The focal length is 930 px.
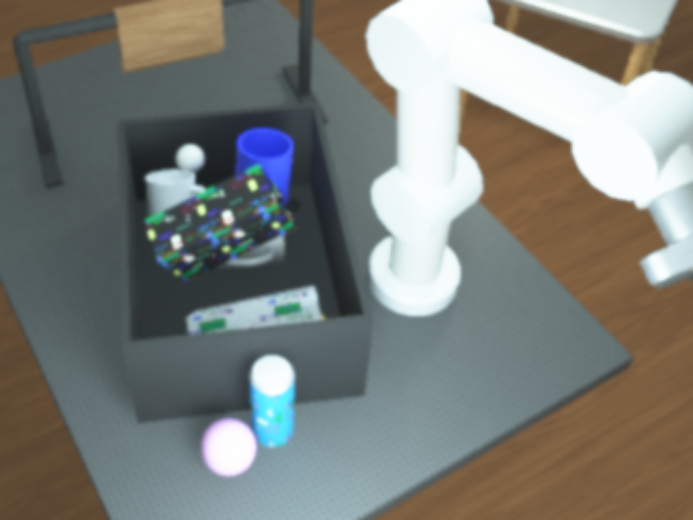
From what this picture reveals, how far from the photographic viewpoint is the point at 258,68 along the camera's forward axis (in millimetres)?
1694

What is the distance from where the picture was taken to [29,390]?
1931 millimetres

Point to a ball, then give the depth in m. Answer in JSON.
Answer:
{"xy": [227, 447], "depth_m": 1.148}

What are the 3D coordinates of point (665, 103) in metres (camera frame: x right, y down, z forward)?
(0.335, -0.165, 1.003)

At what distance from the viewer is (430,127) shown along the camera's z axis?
1.130 metres

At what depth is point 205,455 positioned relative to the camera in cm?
116.0

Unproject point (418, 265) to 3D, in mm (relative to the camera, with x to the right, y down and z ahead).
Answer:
(97, 6, 1314)

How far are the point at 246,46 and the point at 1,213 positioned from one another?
57.0cm

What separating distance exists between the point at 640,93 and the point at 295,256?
23.03 inches

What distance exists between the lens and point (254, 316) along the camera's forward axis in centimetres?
120.1

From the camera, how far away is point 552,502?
185.7 centimetres

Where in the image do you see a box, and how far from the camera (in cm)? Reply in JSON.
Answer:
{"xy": [258, 312], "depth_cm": 120.1}

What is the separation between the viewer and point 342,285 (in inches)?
50.97

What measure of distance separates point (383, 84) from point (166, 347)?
1.630m

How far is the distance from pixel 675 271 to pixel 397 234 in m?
0.378

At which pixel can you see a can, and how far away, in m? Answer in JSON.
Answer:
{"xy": [272, 400], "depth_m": 1.131}

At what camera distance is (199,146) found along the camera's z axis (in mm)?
1401
